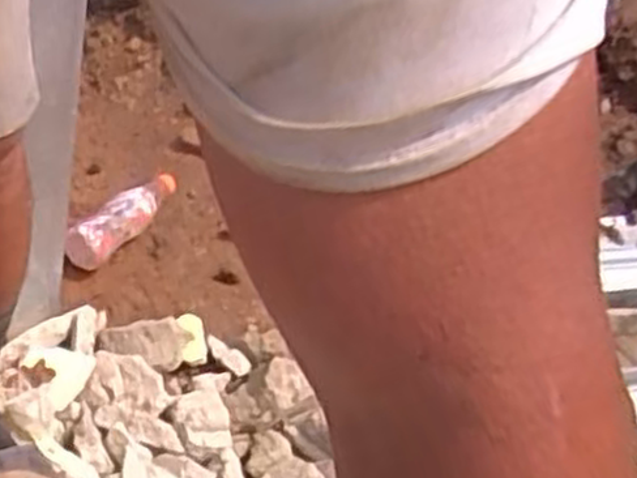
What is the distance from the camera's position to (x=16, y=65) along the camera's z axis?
1.779ft

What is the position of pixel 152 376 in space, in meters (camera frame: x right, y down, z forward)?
(-0.187, 0.153, 1.026)

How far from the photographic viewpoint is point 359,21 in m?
0.203

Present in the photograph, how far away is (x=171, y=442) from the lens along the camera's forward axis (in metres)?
0.967

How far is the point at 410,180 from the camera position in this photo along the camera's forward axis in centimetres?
21.7

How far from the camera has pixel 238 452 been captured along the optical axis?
1008 millimetres

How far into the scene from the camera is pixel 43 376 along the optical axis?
947 mm

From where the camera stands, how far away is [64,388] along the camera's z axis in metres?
0.956

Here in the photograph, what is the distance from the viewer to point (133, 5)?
149.1 centimetres

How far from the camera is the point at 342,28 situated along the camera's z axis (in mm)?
203

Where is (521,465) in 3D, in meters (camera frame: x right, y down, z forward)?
(0.043, 0.051, 0.227)

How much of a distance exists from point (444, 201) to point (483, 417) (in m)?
0.050

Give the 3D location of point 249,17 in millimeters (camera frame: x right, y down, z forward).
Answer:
(-16, -49, 208)
